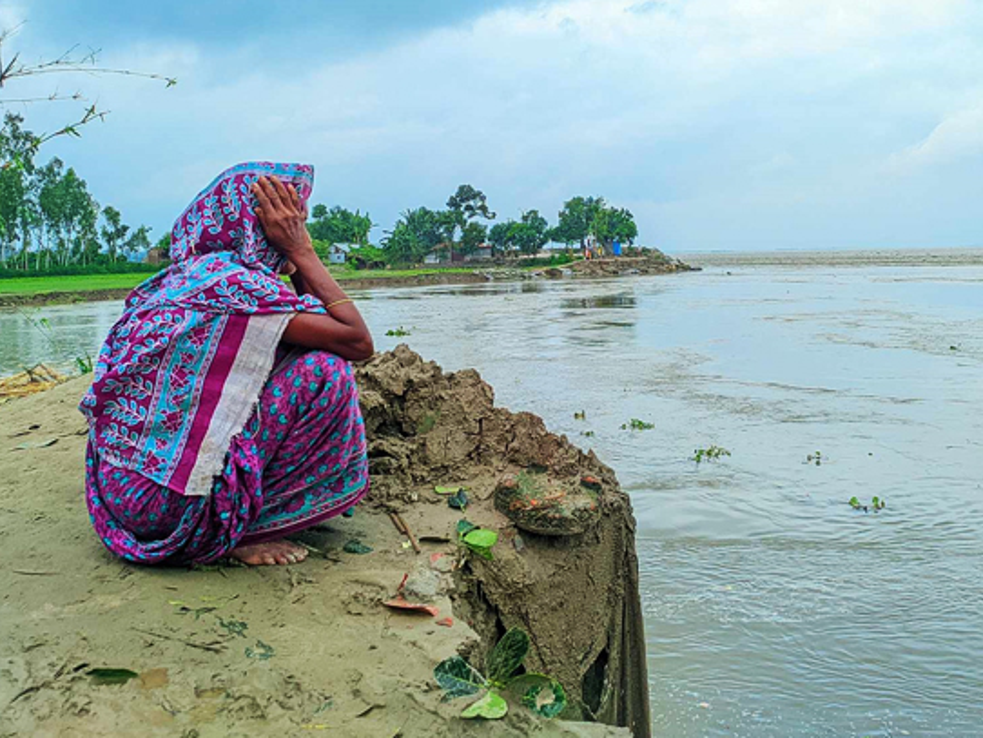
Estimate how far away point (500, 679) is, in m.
2.117
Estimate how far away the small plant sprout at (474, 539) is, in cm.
279.5
